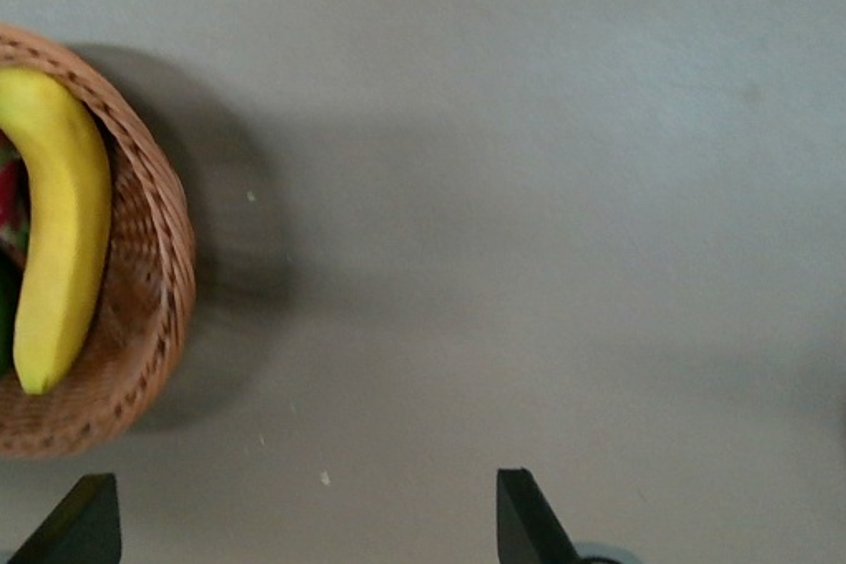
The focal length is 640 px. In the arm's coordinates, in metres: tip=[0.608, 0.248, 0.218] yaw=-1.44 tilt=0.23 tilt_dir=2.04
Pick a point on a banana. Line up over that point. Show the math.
Banana: pixel (53, 131)
Going straight down, the gripper lands at: (408, 281)
Offset right in the image ~ -0.167 m
Offset up in the image ~ 0.089 m
Image right, in the arm's axes = (cos(yaw), sin(yaw)) = (cos(-1.44), sin(-1.44)) = (0.130, -0.991)
Image up, in the arm's axes = (-sin(yaw), cos(yaw)) = (0.991, 0.130)
Move = offset right * image right + offset up * image up = -0.167 * (0.130, -0.991) + 0.089 * (0.991, 0.130) = (0.066, 0.177) m
Target = tip + move = (0.608, 0.248) + (0.066, 0.177) = (0.674, 0.425) m
Length of the move = sqrt(0.066**2 + 0.177**2) = 0.189 m
Lined up to begin with (within 0.02 m)? 0.189 >= 0.02, so no
